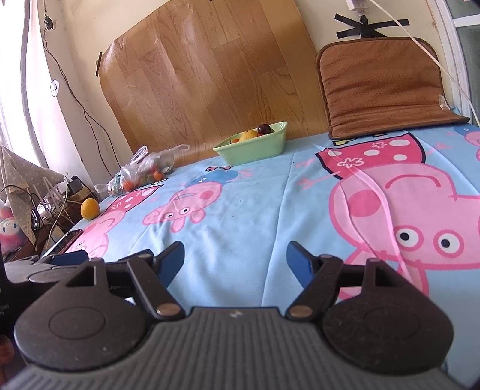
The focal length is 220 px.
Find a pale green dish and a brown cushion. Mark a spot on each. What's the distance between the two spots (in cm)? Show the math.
Pale green dish: pixel (264, 146), depth: about 45.2 cm
Brown cushion: pixel (379, 84), depth: about 42.0 cm
Difference across the image: about 34.4 cm
Depth difference = 45.2 - 42.0 = 3.2 cm
Distance = sqrt(difference across the image^2 + depth difference^2) = sqrt(34.4^2 + 3.2^2) = 34.5 cm
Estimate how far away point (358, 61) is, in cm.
41.5
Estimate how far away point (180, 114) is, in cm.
67.2
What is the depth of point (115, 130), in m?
0.796
